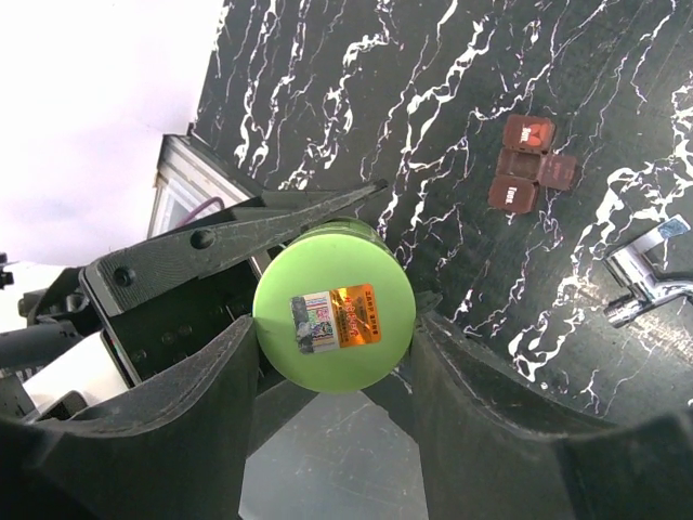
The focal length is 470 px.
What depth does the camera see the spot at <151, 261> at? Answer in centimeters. 18 centimeters.
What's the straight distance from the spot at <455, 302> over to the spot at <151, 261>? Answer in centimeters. 38 centimeters.
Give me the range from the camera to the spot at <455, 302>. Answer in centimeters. 51 centimeters.
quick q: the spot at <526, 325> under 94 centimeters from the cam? Yes.
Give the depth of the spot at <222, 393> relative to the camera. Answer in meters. 0.09 meters.
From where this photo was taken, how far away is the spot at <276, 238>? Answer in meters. 0.19 meters.
